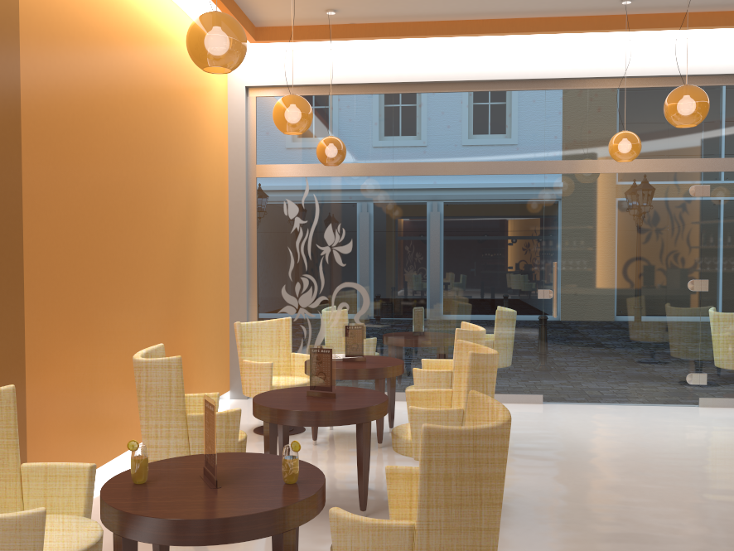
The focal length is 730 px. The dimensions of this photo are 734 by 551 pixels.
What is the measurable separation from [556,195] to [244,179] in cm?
342

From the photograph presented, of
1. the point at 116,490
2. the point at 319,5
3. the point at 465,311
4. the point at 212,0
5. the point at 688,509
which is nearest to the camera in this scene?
the point at 116,490

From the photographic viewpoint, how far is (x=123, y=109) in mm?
5581

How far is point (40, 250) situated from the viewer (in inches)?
175

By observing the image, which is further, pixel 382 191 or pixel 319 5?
pixel 382 191

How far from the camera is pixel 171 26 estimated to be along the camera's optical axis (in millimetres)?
6552

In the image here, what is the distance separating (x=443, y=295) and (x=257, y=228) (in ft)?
7.30

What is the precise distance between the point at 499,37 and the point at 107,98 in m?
4.17

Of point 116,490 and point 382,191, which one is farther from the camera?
point 382,191

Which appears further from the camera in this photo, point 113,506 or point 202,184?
point 202,184

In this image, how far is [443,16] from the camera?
740 centimetres

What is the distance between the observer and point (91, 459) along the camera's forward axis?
5062mm

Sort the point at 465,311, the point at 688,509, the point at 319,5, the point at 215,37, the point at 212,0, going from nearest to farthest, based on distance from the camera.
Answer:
the point at 215,37 < the point at 688,509 < the point at 212,0 < the point at 319,5 < the point at 465,311

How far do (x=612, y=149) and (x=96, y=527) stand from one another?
562cm

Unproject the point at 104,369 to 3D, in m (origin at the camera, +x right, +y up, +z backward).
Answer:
(-1.88, -0.68, -5.27)

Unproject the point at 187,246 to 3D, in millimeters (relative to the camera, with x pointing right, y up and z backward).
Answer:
(-1692, 273, -6948)

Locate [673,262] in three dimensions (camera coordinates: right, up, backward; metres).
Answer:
(3.26, 0.14, -7.81)

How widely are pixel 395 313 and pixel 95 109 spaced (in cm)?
404

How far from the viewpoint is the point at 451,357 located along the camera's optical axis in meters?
8.09

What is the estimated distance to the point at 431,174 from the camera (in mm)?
8066

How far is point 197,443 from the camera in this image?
424 centimetres

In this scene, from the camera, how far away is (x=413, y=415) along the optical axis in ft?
14.4

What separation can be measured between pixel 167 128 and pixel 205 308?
1.91 metres
